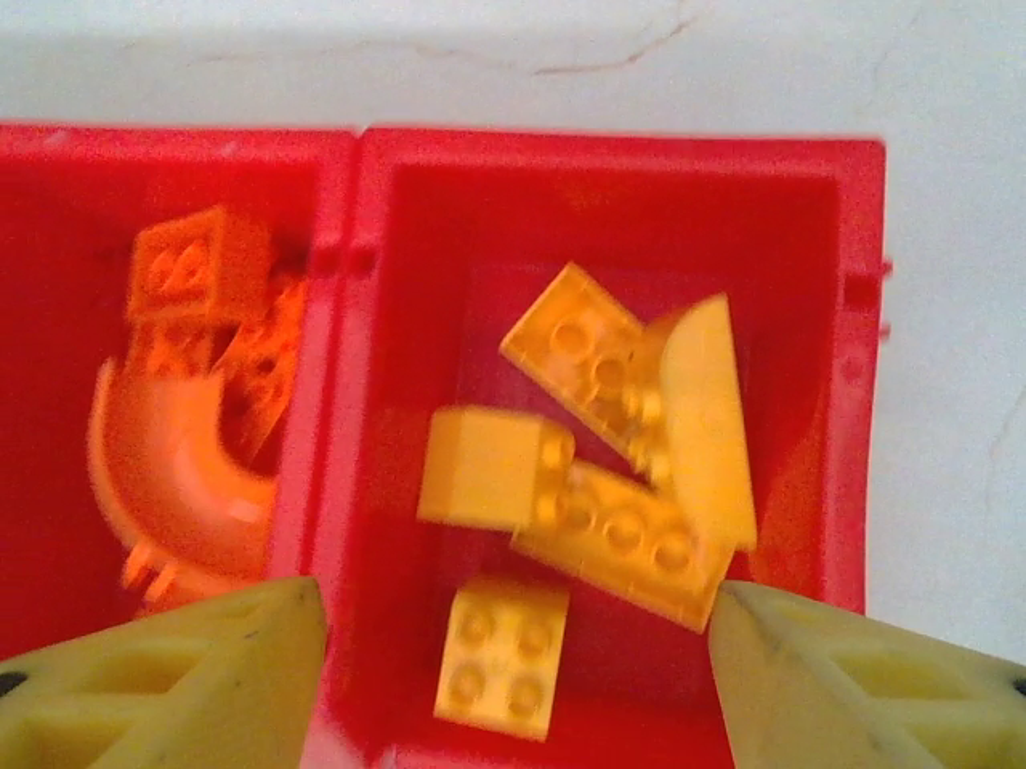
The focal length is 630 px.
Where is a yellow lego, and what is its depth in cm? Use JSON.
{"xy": [504, 641], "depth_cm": 17.1}
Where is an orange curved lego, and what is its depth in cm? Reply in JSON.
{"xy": [189, 513], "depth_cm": 17.7}
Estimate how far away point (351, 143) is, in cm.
15.5
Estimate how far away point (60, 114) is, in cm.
26.3
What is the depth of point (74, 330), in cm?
20.7
